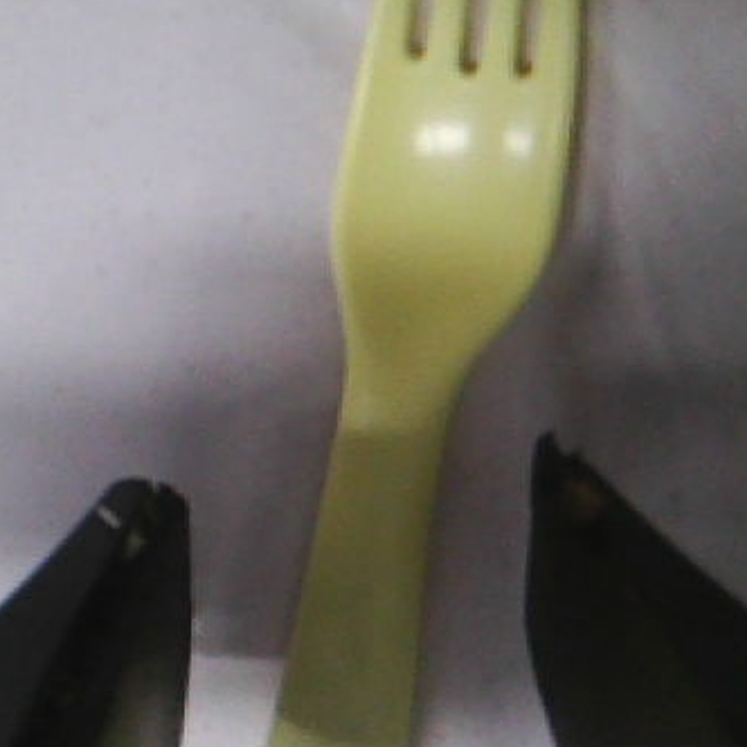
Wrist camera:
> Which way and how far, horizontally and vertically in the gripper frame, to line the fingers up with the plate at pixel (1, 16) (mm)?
43 millimeters to the left, 50 millimeters up
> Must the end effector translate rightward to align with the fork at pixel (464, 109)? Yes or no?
yes
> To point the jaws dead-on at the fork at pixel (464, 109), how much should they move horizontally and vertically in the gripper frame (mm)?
12 millimeters to the right, 43 millimeters up
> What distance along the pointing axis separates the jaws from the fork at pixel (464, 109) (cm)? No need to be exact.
about 2 centimeters
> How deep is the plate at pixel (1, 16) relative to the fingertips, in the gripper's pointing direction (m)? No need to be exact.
about 0.04 meters
